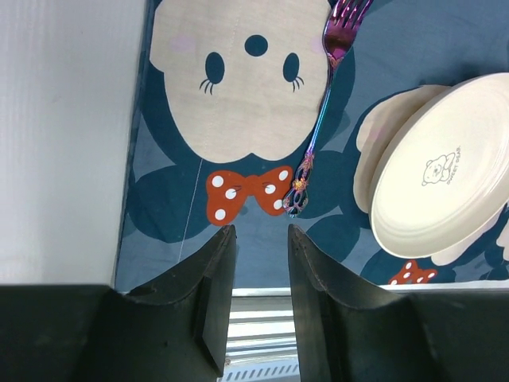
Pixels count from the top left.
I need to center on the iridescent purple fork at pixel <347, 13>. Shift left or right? right
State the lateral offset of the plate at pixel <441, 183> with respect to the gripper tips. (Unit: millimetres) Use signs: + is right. 193
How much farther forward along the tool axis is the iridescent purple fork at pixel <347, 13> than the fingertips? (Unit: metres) 0.148
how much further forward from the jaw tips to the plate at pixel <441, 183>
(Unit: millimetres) 139
